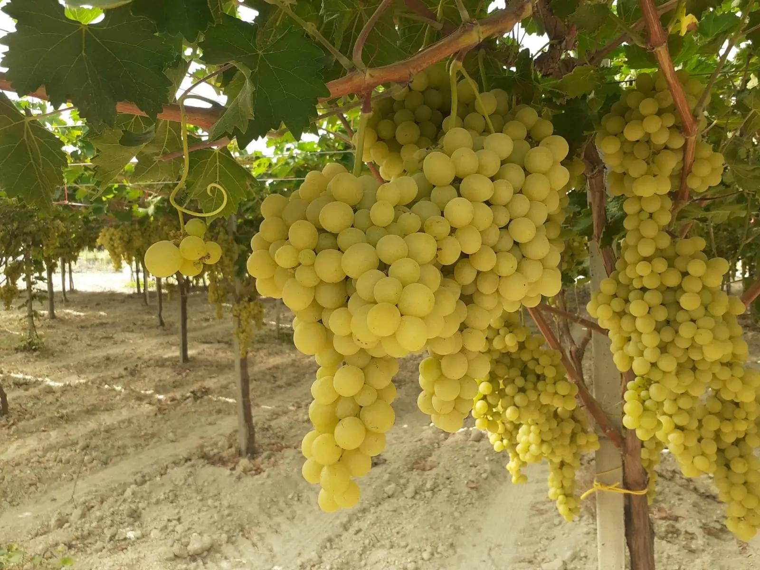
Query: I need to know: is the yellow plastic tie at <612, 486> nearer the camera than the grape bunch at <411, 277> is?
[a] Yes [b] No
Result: [b]
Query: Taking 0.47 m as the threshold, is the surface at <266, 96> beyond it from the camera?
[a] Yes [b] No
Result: [a]
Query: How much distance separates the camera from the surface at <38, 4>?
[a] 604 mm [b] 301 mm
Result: [a]
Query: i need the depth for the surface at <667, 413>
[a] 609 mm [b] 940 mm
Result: [b]
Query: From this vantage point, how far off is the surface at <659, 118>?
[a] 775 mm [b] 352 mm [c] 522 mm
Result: [a]
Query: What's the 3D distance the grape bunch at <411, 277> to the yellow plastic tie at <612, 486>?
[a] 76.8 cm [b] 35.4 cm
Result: [a]
